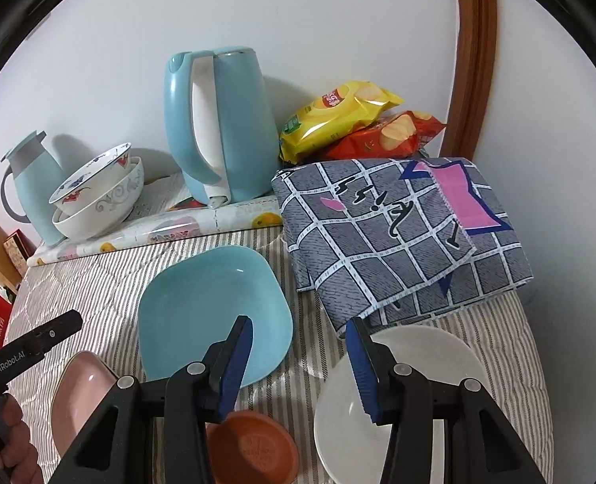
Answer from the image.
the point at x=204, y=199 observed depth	12 inches
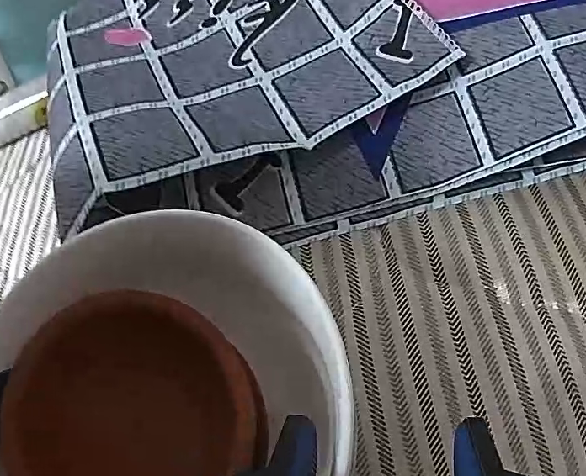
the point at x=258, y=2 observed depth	9 inches
